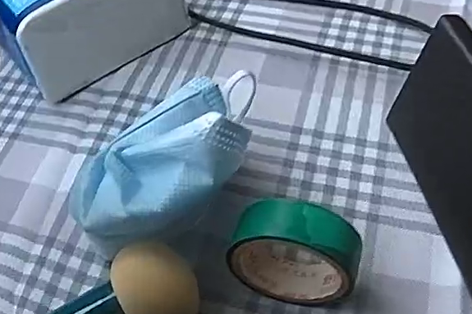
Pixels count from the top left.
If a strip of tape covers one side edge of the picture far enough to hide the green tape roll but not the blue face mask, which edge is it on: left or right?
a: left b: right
b

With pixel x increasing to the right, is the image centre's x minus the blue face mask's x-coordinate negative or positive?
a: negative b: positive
b

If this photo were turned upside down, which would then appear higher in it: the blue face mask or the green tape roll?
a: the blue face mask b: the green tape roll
b

